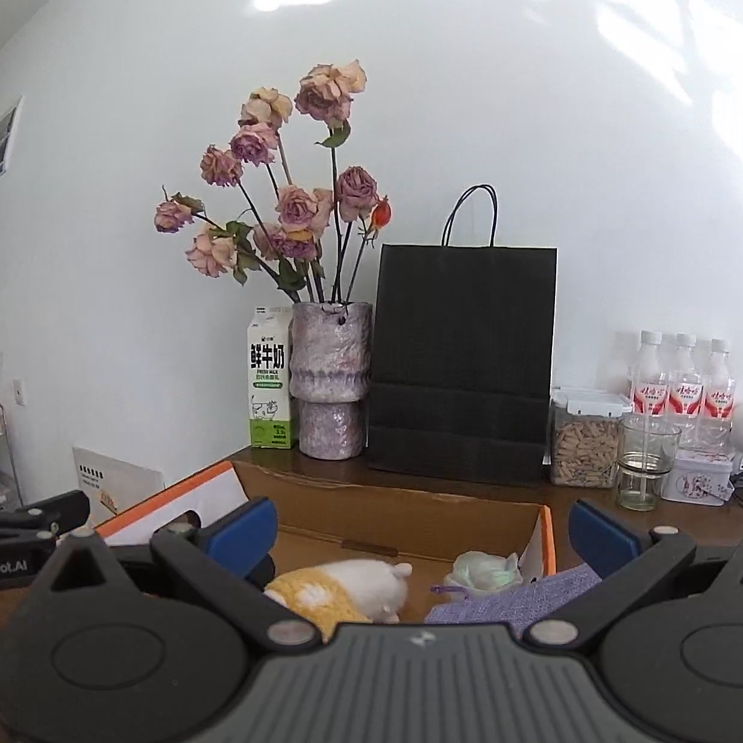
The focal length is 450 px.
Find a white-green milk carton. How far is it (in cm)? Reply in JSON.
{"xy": [267, 336], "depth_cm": 69.0}
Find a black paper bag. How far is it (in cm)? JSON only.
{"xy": [465, 320], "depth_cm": 60.4}
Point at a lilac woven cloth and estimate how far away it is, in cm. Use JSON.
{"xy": [522, 605], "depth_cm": 24.3}
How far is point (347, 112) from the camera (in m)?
0.442
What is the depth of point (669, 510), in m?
0.520
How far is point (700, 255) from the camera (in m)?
0.596
